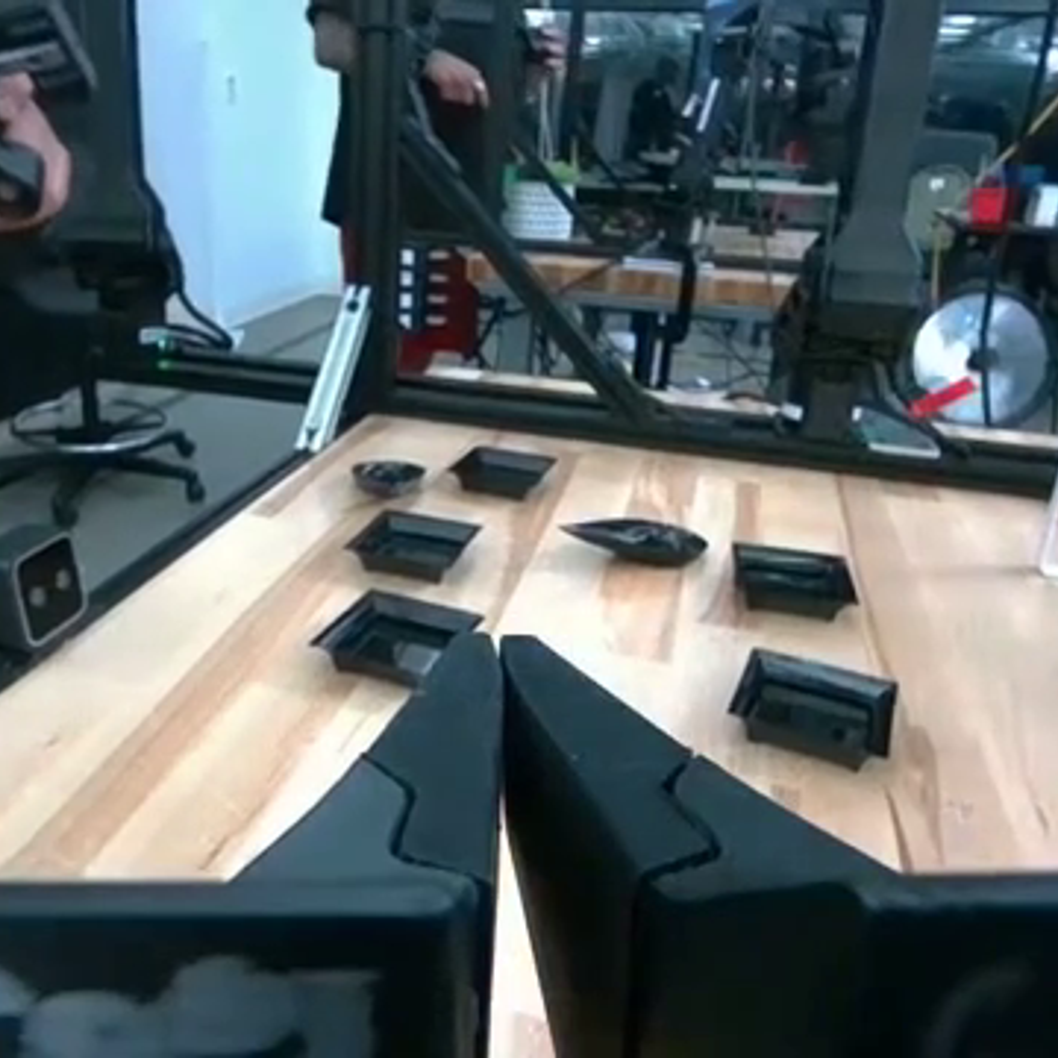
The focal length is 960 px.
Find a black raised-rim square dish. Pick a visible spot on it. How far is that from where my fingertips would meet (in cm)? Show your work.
Where the fingertips would meet: at (524, 692), depth ≈ 10.9 cm
Black raised-rim square dish: at (409, 545), depth ≈ 54.9 cm
Ahead = object depth − fingertip depth = 54.9 − 10.9 = 44.0 cm
Right of the fingertips ≈ -2.3 cm
Down from the fingertips ≈ -0.9 cm
Total distance = √(ahead² + right² + down²) = √(44.0² + (-2.3)² + (-0.9)²) = 44.1 cm
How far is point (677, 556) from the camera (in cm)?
56.2
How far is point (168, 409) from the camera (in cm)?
350.8
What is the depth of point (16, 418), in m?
3.283
